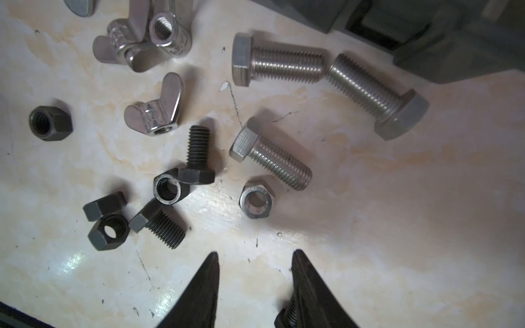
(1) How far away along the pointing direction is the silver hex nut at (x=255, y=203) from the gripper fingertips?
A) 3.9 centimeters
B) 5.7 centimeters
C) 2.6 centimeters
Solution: A)
